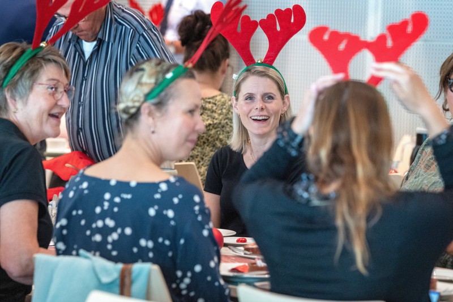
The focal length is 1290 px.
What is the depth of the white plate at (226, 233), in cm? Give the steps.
Edge pixels: (219, 231), (236, 232)
Physical size ≈ 7.3 cm
Apparent size = sqrt((236 - 219)^2 + (232 - 231)^2) = 17 px
Distance from the camera = focal length * physical size / apparent size = 1290 * 7.3 / 17 = 553.9 cm
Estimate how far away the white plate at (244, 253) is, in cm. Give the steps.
Edge pixels: (228, 248), (261, 255)
Physical size ≈ 12.1 cm
Apparent size = sqrt((261 - 228)^2 + (255 - 248)^2) = 34 px
Distance from the camera = focal length * physical size / apparent size = 1290 * 12.1 / 34 = 459.1 cm
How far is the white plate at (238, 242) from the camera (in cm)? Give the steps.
Edge pixels: (223, 241), (254, 242)
Physical size ≈ 12.3 cm
Apparent size = sqrt((254 - 223)^2 + (242 - 241)^2) = 31 px
Distance from the camera = focal length * physical size / apparent size = 1290 * 12.3 / 31 = 511.8 cm
